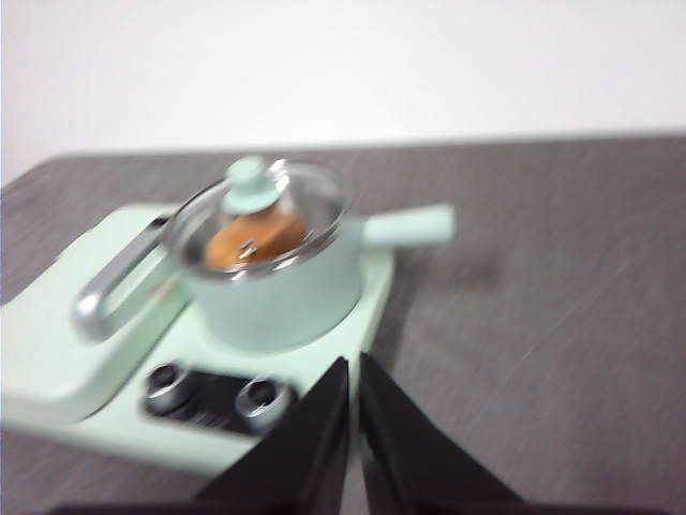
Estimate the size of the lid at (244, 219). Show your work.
True size ≈ 15.5 cm
Opposite edges: (168, 249), (341, 182)
Apparent size = √((341 - 168)² + (249 - 182)²) = 186 px
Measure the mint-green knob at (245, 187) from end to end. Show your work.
True size ≈ 4.3 cm
Opposite edges: (234, 162), (256, 211)
Apparent size = √((256 - 234)² + (211 - 162)²) = 54 px
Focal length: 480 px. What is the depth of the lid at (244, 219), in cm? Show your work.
Distance from the camera = focal length × true size / apparent size = 480 × 15.5 / 186 = 40.0 cm
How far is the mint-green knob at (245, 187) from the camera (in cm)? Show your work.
Distance from the camera = focal length × true size / apparent size = 480 × 4.3 / 54 = 38.2 cm
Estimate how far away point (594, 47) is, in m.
0.63
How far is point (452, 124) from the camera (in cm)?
74.7
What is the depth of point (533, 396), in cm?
39.1
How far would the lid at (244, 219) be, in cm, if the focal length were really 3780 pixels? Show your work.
Distance from the camera = focal length × true size / apparent size = 3780 × 15.5 / 186 = 315.0 cm
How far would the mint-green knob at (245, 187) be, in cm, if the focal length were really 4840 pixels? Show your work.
Distance from the camera = focal length × true size / apparent size = 4840 × 4.3 / 54 = 385.4 cm
